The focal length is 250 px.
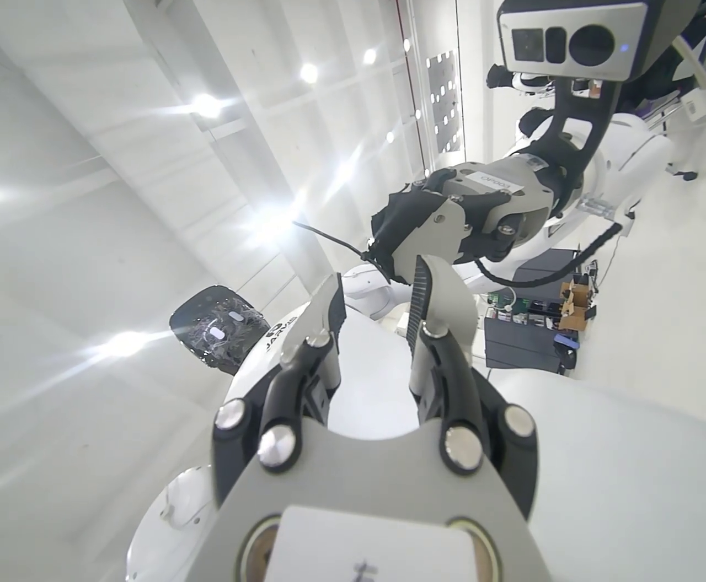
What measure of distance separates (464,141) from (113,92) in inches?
262.77

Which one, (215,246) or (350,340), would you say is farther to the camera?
(215,246)

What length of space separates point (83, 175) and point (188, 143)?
109.6 centimetres

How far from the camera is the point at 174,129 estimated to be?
3.03 m

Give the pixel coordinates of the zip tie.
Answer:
(325, 236)

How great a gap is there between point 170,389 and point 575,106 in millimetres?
4591

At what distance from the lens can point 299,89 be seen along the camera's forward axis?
167.29 inches

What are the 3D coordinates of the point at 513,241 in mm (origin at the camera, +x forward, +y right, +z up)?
(144, 82, 18)

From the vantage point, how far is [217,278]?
146.42 inches

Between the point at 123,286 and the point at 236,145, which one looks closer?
the point at 123,286

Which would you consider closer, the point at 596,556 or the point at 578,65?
the point at 578,65

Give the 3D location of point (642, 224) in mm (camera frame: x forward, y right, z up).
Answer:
(2323, 2532, 455)

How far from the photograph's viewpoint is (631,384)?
6.875 feet

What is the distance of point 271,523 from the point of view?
0.05 m

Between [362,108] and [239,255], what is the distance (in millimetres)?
4004

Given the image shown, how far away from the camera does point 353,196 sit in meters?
5.54

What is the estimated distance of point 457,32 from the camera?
5292 millimetres

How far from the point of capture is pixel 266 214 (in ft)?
14.07
